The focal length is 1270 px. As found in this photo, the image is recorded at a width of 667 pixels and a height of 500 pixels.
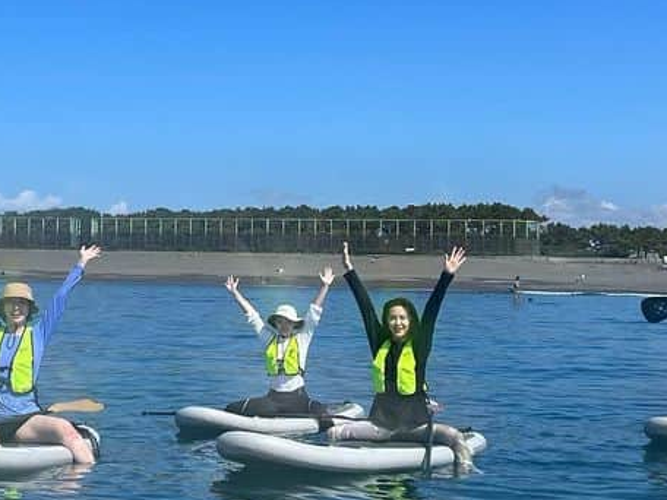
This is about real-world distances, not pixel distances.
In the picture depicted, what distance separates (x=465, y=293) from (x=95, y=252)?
48.5 meters

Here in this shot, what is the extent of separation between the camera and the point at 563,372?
92.6 ft

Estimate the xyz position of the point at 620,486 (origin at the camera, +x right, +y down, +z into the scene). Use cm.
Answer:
(315, 262, 1462)

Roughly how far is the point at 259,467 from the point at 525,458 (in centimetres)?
365

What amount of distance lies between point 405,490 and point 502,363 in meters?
16.7

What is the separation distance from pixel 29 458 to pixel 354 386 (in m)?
11.6

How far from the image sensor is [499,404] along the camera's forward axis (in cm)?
2213

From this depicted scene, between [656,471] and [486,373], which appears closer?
[656,471]

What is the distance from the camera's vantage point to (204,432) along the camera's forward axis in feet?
55.6

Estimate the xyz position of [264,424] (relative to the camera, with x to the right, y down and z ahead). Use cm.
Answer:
(-91, 226, 1643)

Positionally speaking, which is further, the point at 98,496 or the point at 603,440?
the point at 603,440

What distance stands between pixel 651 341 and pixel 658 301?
49.8 feet

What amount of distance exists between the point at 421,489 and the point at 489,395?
9.80 m

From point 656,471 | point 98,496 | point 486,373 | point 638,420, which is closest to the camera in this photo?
point 98,496

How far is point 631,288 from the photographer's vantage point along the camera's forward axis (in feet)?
212

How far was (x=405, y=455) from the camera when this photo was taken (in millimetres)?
14380

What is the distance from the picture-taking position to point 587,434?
1864 centimetres

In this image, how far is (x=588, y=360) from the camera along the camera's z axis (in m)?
31.3

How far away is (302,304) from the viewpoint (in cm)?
5083

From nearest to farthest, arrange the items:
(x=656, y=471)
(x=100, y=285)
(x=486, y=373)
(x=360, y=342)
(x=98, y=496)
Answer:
(x=98, y=496) → (x=656, y=471) → (x=486, y=373) → (x=360, y=342) → (x=100, y=285)

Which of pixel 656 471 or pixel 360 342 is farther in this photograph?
pixel 360 342

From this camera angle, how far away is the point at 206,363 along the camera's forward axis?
27775 mm

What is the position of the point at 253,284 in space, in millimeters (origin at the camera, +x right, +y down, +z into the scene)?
(-4106, 1777, 65023)
